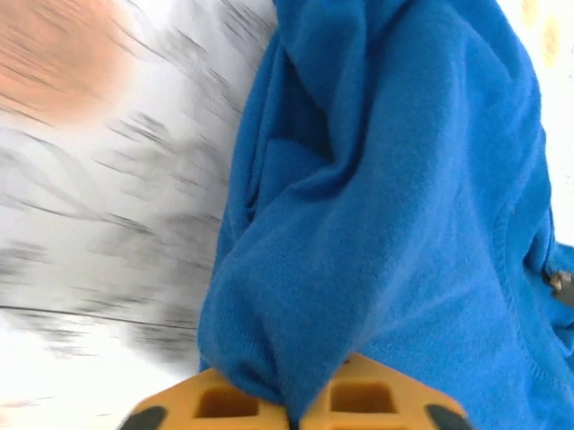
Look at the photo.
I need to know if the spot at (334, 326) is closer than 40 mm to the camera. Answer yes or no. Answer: no
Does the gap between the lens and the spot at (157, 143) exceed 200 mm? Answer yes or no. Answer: no
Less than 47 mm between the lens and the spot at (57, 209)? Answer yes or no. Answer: no
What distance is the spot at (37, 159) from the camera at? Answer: 90 mm from the camera.
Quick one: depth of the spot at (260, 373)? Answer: Looks like 66 mm.
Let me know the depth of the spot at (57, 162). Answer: Roughly 92 mm from the viewpoint.
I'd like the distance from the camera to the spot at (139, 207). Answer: Looks like 106 mm.
